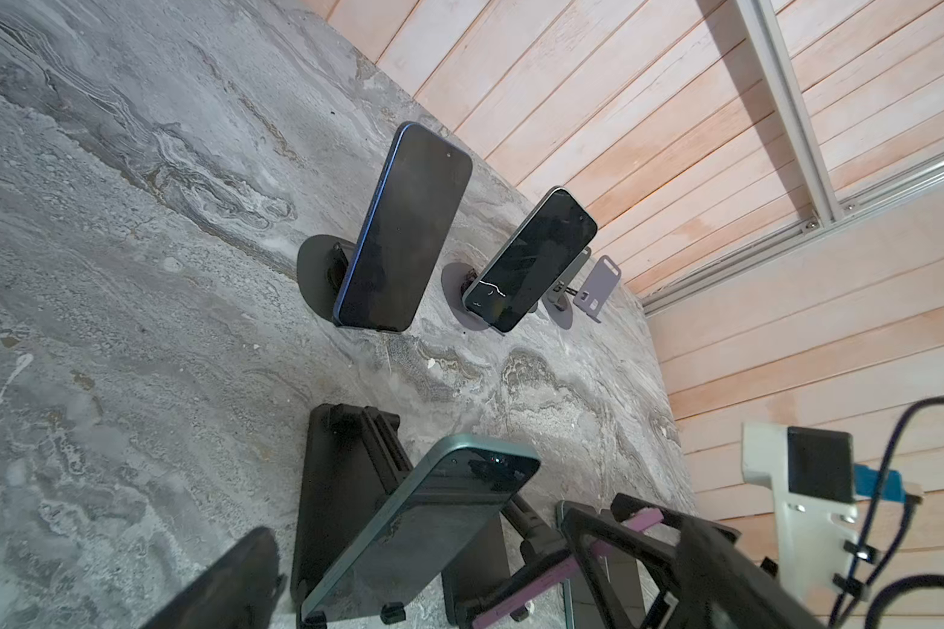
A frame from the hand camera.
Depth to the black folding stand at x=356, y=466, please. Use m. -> 0.291
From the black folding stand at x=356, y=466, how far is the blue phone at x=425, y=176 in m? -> 0.198
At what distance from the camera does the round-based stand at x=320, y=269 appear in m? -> 0.338
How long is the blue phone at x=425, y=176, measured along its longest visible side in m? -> 0.140
